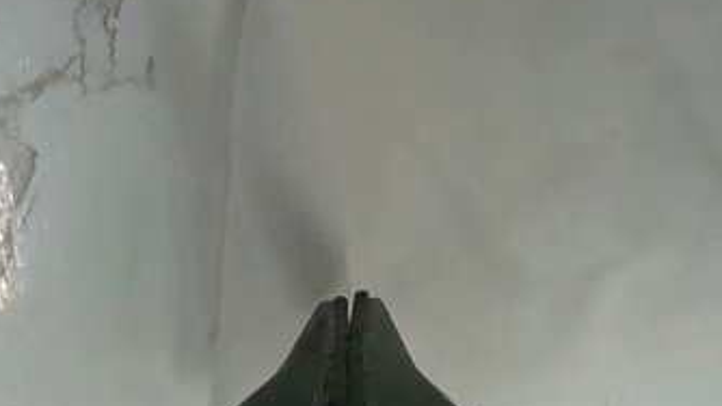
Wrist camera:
How far should I advance the hand so its fingertips are level with the white cloth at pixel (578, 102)? A rough figure will do.
Roughly 54 millimeters.

how far sideways is the white cloth from the tool tip
A rough figure will do.
Right by 49 millimeters.

